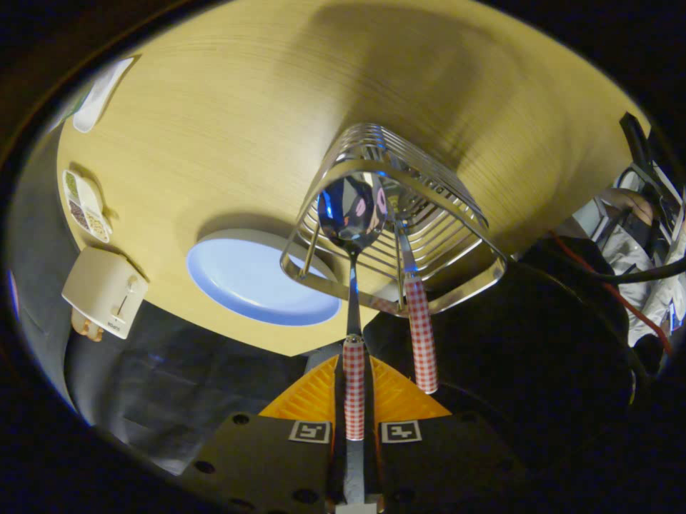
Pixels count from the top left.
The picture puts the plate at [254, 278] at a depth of 303 mm.
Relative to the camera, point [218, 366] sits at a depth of 741 mm.
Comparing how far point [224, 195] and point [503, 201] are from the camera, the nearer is point [503, 201].
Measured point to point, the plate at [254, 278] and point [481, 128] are 319 mm apart.
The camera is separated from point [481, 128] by 124 mm.
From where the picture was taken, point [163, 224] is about 242 mm away.
